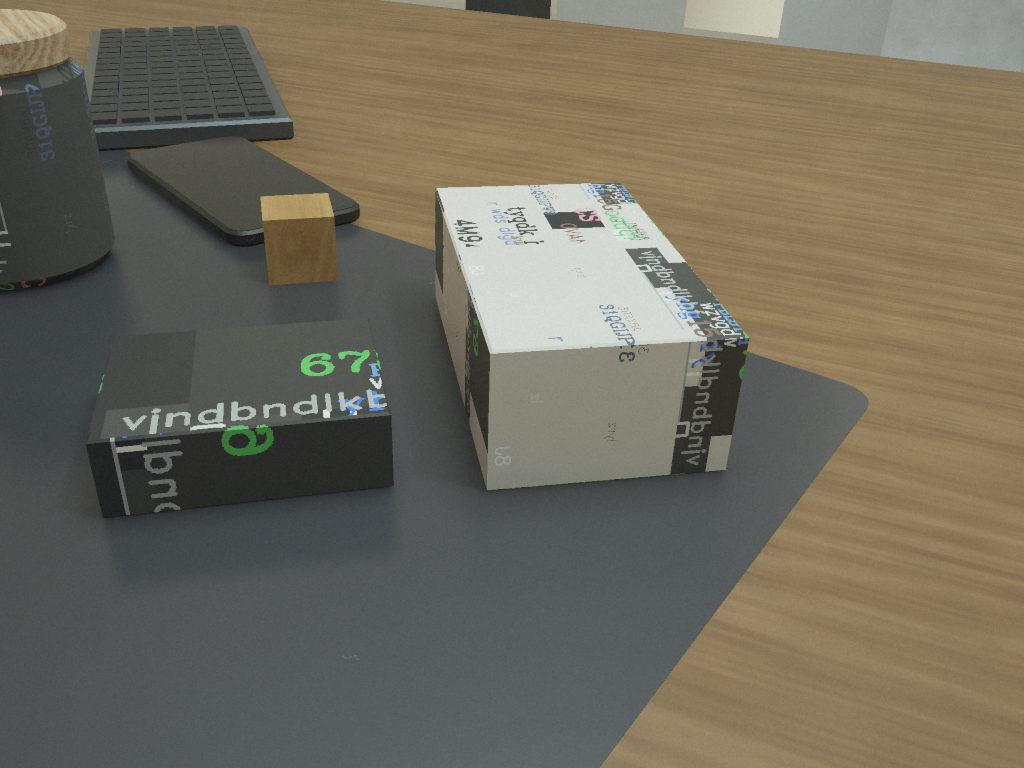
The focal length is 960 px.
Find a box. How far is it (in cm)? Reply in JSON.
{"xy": [581, 337], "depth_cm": 28.9}
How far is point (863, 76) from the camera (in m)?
0.828
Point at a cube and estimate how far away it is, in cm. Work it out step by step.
Pixel: (299, 238)
Edges: (296, 195), (302, 282)
Apparent size = sqrt((302 - 296)^2 + (282 - 195)^2) = 87 px
Actual size: about 4.0 cm
Distance from the camera = focal length * actual size / apparent size = 960 * 4.0 / 87 = 44.1 cm
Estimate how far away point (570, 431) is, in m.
0.300
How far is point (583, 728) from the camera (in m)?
0.228
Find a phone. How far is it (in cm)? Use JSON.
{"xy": [230, 184], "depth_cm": 51.9}
